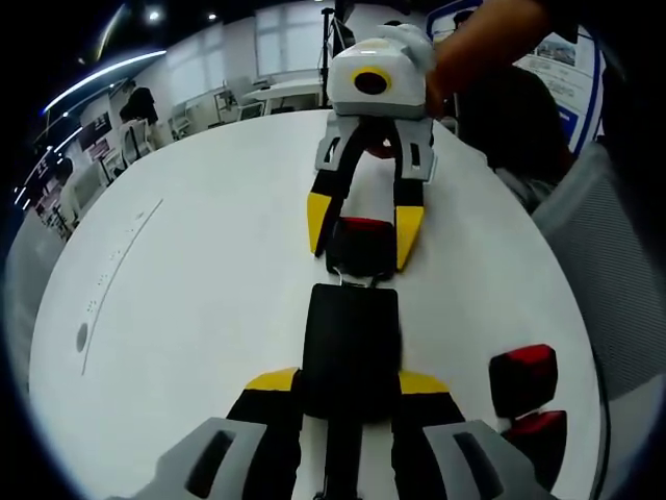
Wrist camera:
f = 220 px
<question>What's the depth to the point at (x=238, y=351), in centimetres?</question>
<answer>12.9</answer>
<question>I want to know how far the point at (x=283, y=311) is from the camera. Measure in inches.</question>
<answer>5.9</answer>
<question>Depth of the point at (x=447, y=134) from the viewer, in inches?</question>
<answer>15.9</answer>
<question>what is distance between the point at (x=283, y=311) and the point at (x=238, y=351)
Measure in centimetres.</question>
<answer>4.3</answer>
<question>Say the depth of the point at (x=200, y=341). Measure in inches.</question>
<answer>5.1</answer>
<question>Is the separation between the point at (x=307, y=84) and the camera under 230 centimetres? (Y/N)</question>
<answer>Y</answer>
